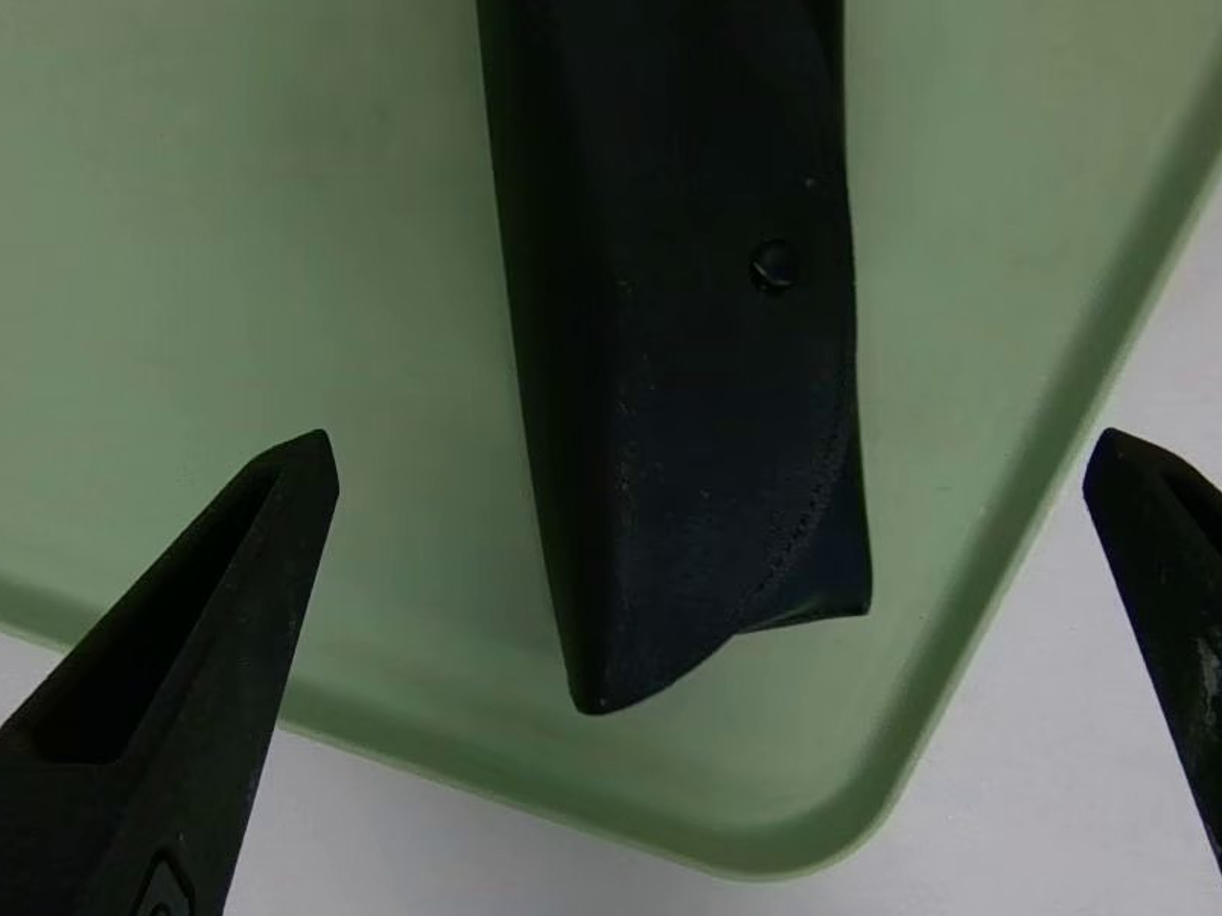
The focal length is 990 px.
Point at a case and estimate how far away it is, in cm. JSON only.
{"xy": [682, 302], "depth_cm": 18.5}
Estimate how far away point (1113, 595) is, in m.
0.239
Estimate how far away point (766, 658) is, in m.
0.242
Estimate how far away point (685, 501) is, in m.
0.194
